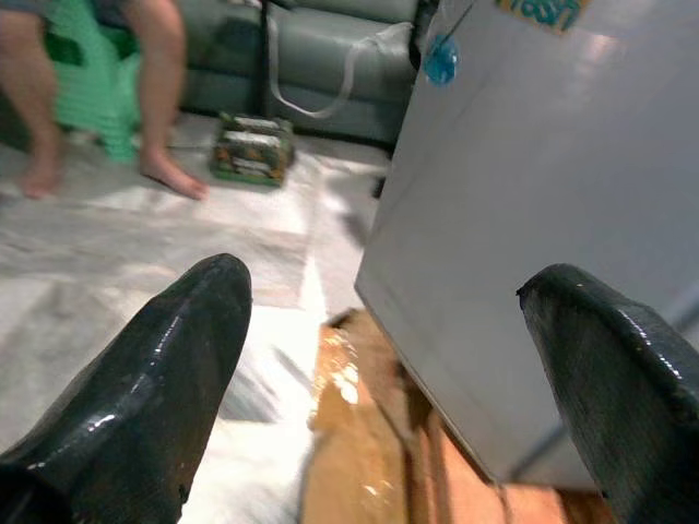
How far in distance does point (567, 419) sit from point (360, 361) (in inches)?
36.42

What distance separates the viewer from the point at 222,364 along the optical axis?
0.09 metres

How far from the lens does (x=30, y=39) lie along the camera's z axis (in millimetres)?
993

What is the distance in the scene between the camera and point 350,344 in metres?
1.02

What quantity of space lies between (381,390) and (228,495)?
0.36m

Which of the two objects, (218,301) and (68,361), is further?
(68,361)

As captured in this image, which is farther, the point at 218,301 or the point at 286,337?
the point at 286,337

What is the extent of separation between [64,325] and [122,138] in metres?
0.68

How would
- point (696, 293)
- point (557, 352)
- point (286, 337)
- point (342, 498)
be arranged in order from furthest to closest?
point (286, 337) > point (342, 498) > point (696, 293) > point (557, 352)

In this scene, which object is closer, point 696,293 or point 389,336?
point 696,293

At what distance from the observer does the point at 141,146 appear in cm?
127.4

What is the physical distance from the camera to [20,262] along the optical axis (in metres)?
1.03

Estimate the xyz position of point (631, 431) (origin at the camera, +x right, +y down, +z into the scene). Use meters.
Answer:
(0.044, 0.027, 0.068)

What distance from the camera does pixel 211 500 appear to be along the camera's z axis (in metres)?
0.75

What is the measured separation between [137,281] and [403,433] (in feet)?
2.29

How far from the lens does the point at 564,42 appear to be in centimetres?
42.7

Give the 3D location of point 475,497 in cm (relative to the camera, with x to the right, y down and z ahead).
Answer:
(18.4, 35.0, 63.8)

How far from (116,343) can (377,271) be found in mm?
763

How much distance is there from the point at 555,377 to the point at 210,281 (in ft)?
0.23

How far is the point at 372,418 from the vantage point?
0.89 m

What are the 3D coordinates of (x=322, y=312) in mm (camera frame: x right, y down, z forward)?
(-63, 139, 1078)

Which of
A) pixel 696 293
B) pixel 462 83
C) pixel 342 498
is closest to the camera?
pixel 696 293

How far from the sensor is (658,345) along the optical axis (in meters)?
0.07
